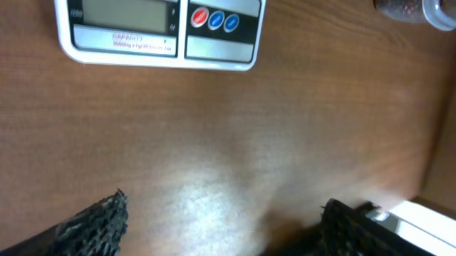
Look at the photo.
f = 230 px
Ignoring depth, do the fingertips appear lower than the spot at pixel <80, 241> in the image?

No.

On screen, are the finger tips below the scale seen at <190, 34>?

Yes.

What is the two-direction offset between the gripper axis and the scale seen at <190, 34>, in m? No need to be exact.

Left 0.03 m, then up 0.06 m.

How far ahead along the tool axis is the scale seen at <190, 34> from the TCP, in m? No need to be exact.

0.12 m.

